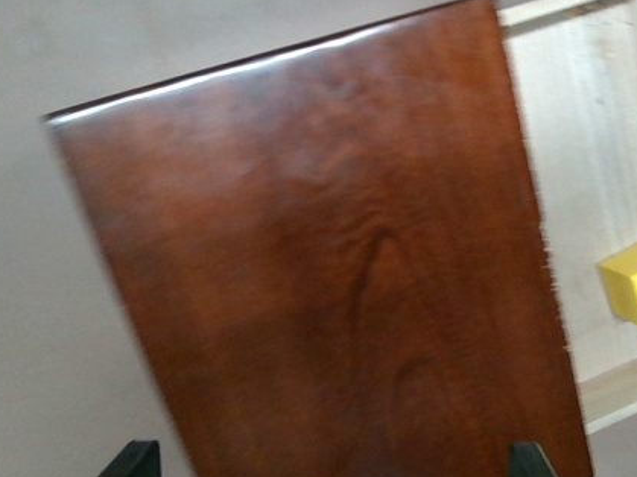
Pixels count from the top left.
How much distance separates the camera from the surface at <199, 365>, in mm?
361 mm
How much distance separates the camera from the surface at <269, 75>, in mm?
327 mm
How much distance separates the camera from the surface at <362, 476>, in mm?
388 mm
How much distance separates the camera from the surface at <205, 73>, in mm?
326 mm
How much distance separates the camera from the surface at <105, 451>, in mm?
597 mm
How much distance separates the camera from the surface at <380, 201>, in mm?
346 mm
